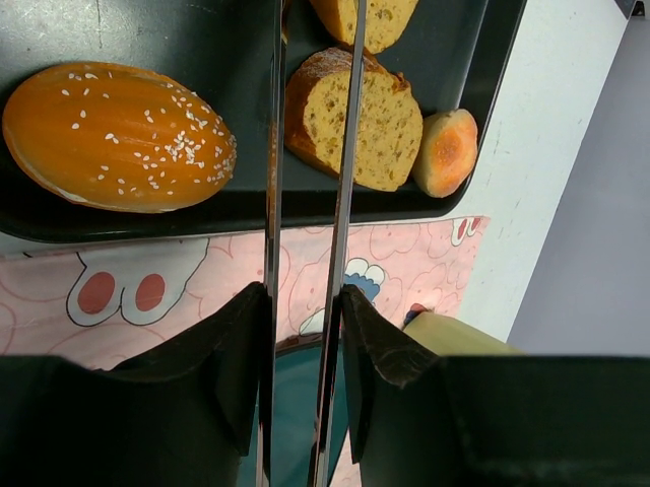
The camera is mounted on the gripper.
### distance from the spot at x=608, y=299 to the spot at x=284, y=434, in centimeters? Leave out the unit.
58.1

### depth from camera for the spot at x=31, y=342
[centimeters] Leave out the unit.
17.5

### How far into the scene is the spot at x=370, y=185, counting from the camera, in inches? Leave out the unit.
10.1

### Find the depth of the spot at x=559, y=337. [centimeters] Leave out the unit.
67.1

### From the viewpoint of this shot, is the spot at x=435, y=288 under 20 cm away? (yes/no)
No

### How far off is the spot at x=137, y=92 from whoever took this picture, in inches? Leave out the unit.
5.4

